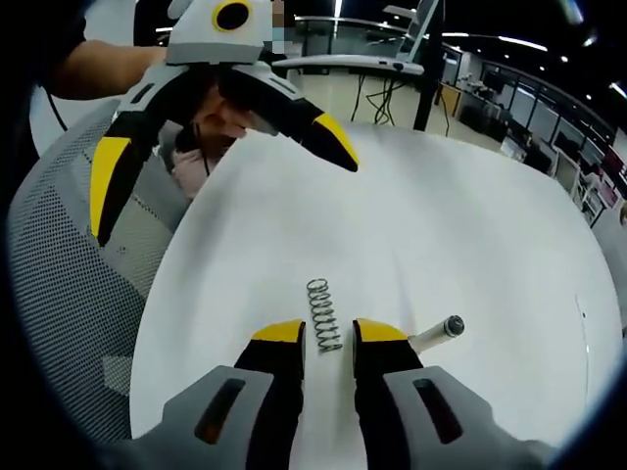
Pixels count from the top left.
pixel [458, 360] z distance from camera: 10.9 centimeters.
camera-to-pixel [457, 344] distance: 11.9 centimeters.
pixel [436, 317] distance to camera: 13.5 centimeters.
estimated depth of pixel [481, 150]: 39.8 centimeters.
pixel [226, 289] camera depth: 14.7 centimeters.
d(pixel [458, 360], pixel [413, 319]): 5.4 centimeters.
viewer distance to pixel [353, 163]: 13.9 centimeters.
